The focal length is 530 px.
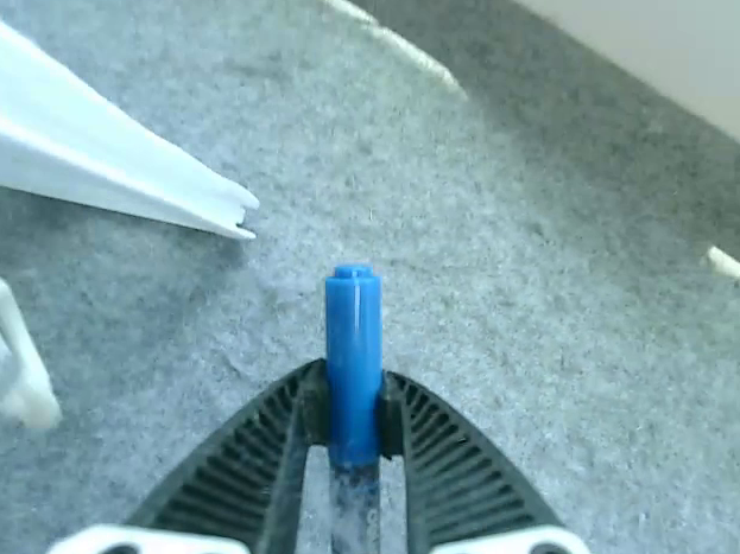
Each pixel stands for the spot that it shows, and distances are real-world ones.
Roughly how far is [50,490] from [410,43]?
0.295 meters

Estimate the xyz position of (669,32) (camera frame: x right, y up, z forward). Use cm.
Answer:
(18.0, 14.8, 31.8)

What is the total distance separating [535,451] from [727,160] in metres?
0.229

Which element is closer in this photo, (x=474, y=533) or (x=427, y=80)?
(x=474, y=533)

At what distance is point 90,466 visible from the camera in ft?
0.670

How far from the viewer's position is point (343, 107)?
300 millimetres

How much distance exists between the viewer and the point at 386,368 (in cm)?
23.6

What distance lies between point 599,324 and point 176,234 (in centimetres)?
20.8

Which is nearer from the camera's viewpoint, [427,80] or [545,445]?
[545,445]

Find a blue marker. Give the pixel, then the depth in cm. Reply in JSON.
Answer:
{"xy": [353, 312], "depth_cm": 12.0}

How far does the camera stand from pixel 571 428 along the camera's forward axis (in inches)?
9.25

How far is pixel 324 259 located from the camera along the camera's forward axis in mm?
257

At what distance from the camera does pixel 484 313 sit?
0.256 m

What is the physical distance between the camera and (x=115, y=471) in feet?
0.671

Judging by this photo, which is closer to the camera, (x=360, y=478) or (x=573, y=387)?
(x=360, y=478)

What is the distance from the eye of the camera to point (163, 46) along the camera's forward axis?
30.1cm

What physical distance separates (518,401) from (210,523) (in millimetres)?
182

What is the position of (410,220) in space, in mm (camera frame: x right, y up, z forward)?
(21, 29, 273)
